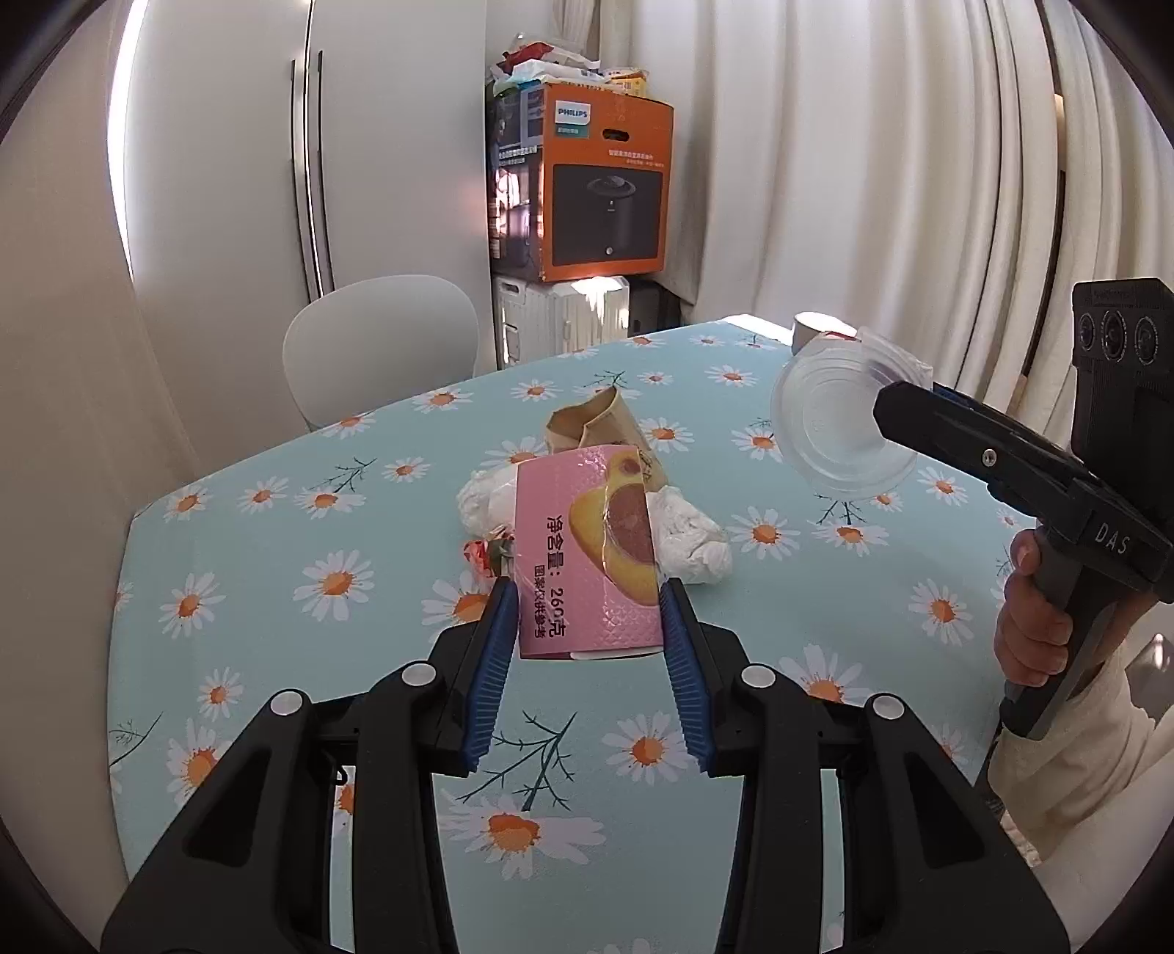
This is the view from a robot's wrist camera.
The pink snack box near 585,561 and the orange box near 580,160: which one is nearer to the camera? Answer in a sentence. Checking the pink snack box near 585,561 against the orange box near 580,160, the one with less depth is the pink snack box.
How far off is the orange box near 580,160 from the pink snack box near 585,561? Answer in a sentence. A straight line from the pink snack box near 585,561 to the orange box near 580,160 would be 1.126 m long.
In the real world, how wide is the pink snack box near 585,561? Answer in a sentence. Side to side, the width of the pink snack box near 585,561 is about 0.041 m.
